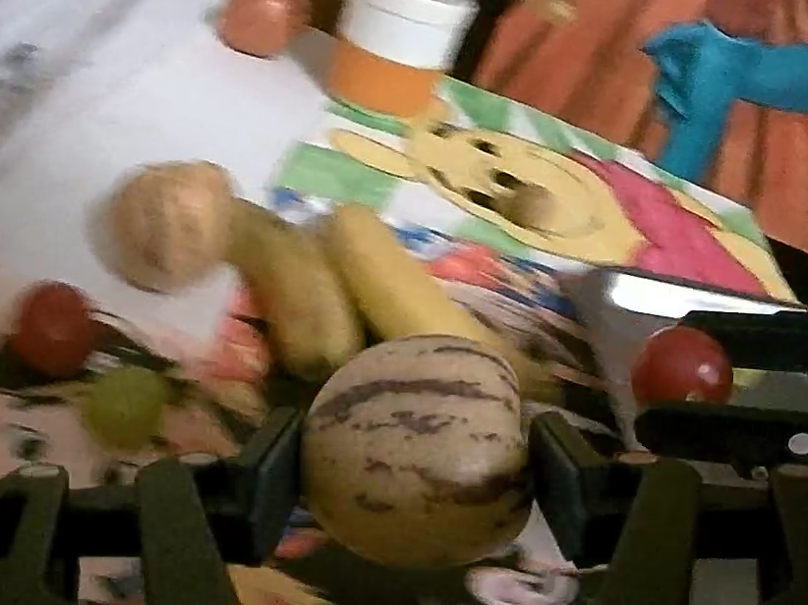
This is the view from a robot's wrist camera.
1. Name the smaller of the two real objects: the striped pepino melon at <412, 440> or the reddish fruit at <680, 365>.
reddish fruit
2. Horizontal direction for moving the reddish fruit at <680, 365> to the striped pepino melon? (left/right)
left
3. So to get the striped pepino melon to the reddish fruit at <680, 365>, are we moving it closer to the camera or farther from the camera?
farther
